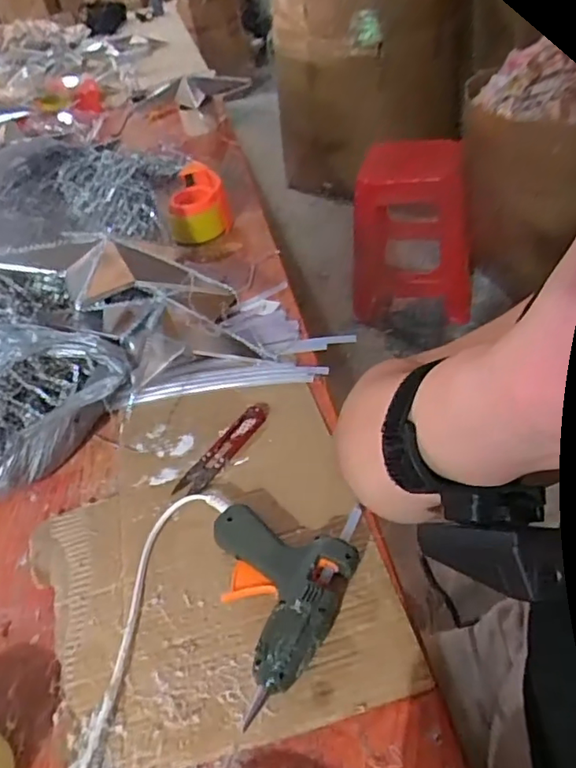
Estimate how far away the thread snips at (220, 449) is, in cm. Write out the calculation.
Opposite edges: (261, 403), (174, 494)
Physical size ≈ 11.8 cm
Size in pixels = √((261 − 174)² + (494 − 403)²) = 126 px
Focal length ≈ 570 px
Distance = focal length × physical size ÷ size in pixels = 570 × 11.8 ÷ 126 = 53.4 cm
